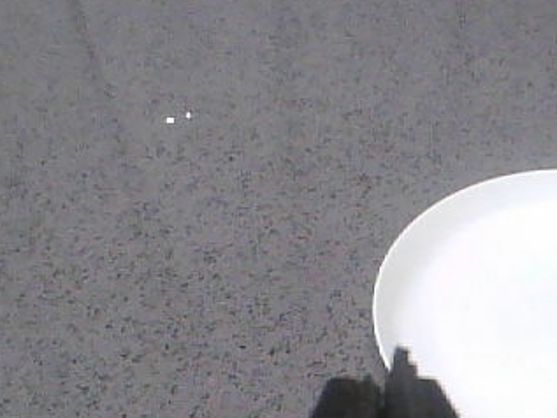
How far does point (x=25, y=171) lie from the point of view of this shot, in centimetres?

around 51.4 centimetres

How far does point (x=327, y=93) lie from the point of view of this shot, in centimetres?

around 54.1 centimetres

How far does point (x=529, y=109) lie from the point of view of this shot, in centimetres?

around 50.2 centimetres

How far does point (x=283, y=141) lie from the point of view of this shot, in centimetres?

around 50.7 centimetres

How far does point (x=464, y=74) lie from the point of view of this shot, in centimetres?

around 53.9 centimetres

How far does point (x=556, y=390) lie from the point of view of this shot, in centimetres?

around 34.5 centimetres

